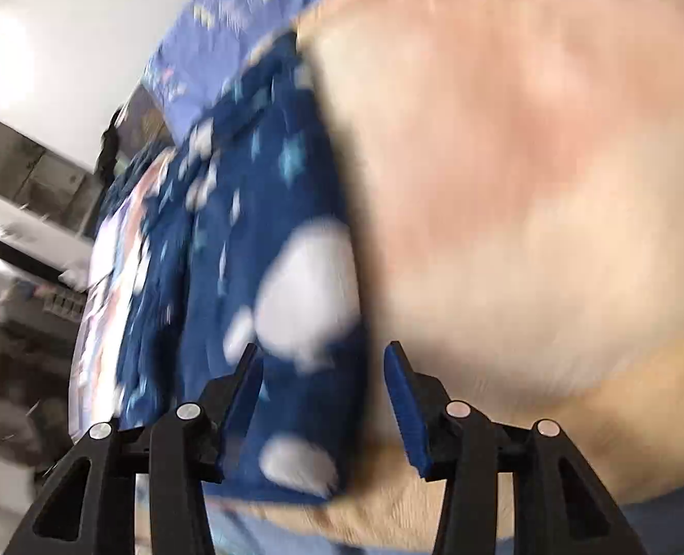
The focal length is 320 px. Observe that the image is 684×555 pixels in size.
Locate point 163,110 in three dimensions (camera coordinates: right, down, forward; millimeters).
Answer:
(-799, -758, 1117)

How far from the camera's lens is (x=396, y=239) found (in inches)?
5.92

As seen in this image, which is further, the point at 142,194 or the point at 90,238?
the point at 90,238

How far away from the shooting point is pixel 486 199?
4.86 inches

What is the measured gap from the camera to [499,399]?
105mm

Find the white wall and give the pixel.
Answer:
(12, 55)

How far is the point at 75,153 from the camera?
148.3 cm

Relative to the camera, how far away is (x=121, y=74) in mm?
1073

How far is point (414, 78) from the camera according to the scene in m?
0.16

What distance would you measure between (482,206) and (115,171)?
1974mm

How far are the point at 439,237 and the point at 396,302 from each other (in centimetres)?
3.5

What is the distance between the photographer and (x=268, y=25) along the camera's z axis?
83.0 centimetres

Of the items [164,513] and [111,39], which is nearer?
[164,513]

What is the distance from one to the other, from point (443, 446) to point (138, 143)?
1783mm

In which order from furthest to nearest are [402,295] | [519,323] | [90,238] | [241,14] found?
[90,238]
[241,14]
[402,295]
[519,323]

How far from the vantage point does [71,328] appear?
322.5 cm

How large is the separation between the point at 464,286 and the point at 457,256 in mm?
13

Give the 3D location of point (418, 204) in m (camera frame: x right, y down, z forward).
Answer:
(0.037, -0.035, 0.146)
